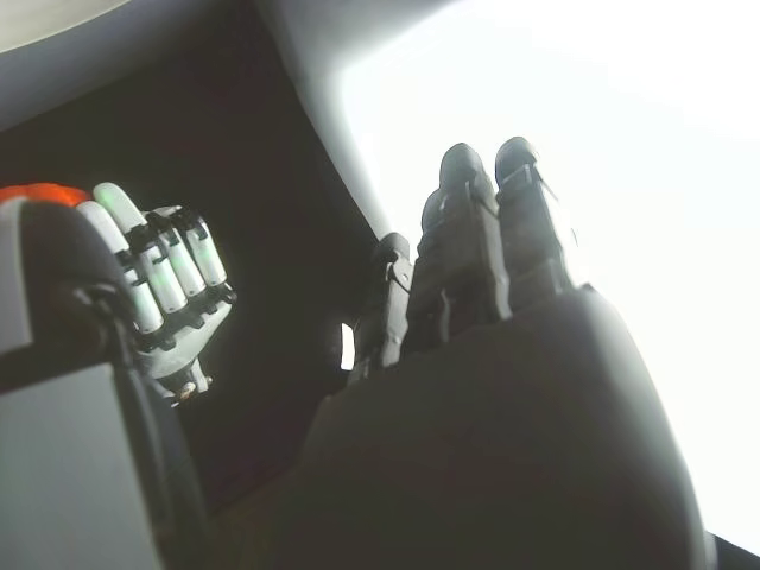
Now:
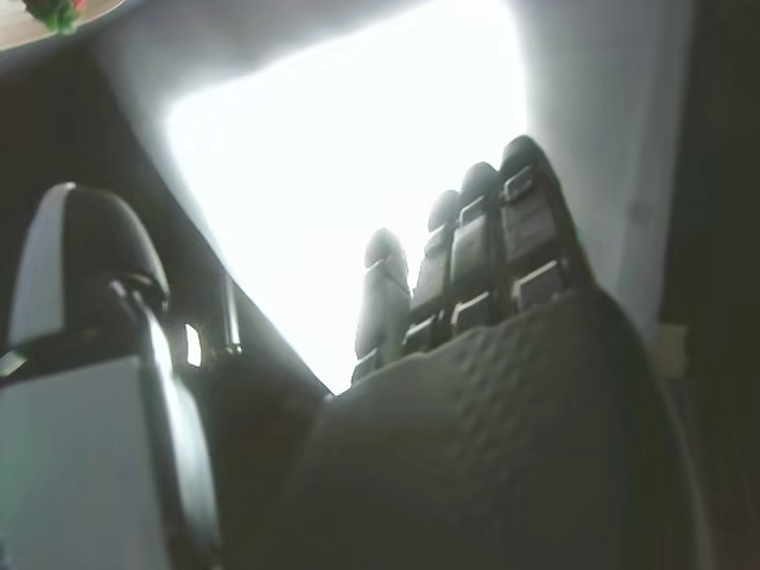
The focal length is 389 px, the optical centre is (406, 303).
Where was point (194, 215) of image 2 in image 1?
[358, 194]
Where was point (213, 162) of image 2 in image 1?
[382, 131]
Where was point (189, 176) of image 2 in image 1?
[355, 148]
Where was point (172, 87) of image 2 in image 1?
[340, 33]
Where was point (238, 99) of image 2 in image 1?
[420, 42]
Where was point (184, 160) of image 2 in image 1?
[351, 129]
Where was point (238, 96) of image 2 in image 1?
[420, 38]
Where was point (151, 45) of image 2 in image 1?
out of view
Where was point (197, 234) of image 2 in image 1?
[361, 215]
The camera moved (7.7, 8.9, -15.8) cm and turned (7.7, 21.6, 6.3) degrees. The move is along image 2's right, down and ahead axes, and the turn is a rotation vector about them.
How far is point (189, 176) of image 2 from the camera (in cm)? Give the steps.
Same point in image 1: (355, 148)
Lens distortion: small
Without the rotation = (355, 148) rotated by (-7.7, -21.6, -6.3) degrees = (180, 205)
Disparity in y = 205 - 176 = 29 px
Pixels from centre = 205 - 303 = -98 px
Depth = (focal length · move down - pixels from centre · move ahead) / disparity = (389 · 8.9 - (-98) · (-15.8)) / 29 = (3462.1 - 1548.4) / 29 = 1913.7 / 29 = 66.0 cm
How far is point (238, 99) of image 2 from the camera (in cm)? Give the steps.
Same point in image 1: (420, 42)
Lens distortion: small
Without the rotation = (420, 42) rotated by (-7.7, -21.6, -6.3) degrees = (246, 105)
Disparity in x = 246 - 238 = 8 px, too small to triangulate
Estimated depth ≈ 54.1 cm
